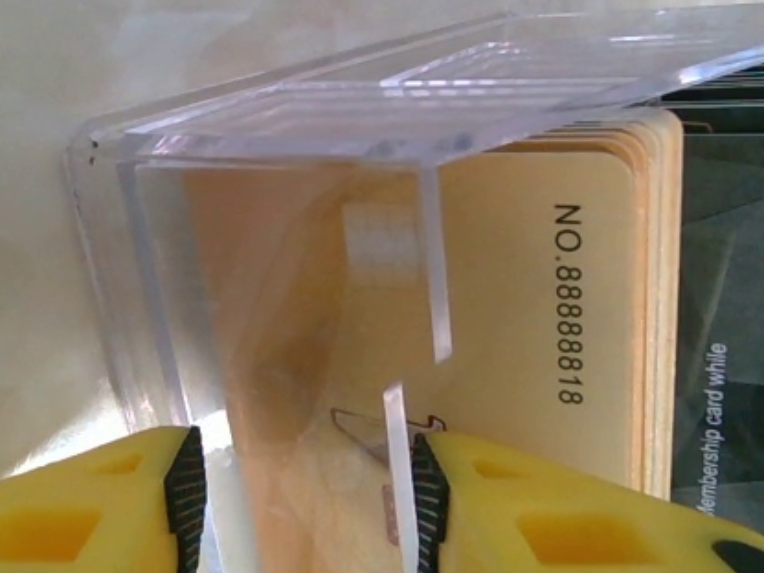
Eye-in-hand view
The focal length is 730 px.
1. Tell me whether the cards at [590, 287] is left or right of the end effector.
Right
